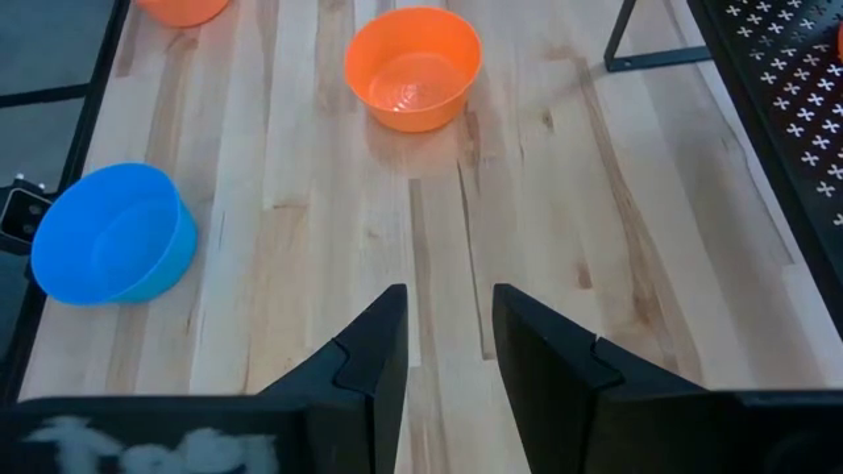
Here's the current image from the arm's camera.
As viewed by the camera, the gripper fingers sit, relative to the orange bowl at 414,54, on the right.
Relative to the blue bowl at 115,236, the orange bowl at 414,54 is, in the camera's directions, 263 mm to the right, 175 mm up and 39 mm forward.
